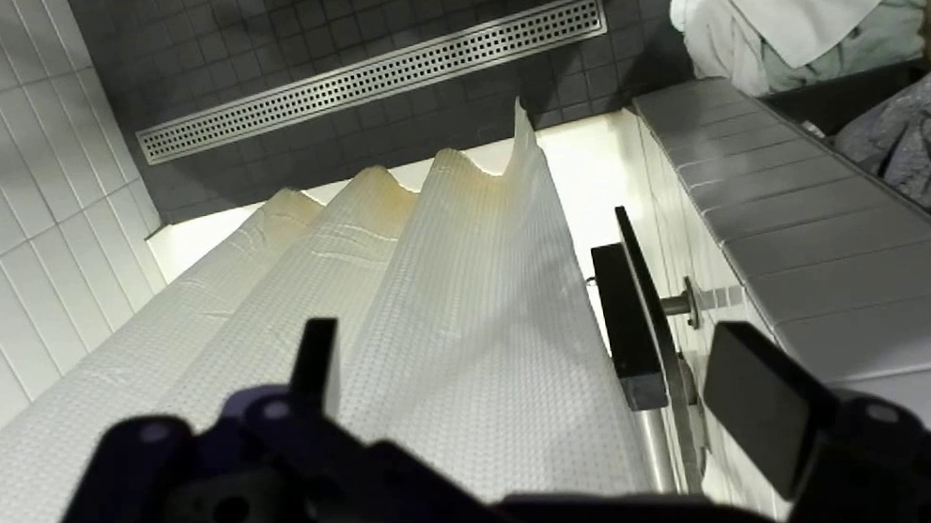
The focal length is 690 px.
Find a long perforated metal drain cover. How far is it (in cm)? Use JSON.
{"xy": [564, 22], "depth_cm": 115.7}
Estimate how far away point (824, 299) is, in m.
0.466
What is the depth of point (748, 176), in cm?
70.0
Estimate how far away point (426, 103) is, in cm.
126.9
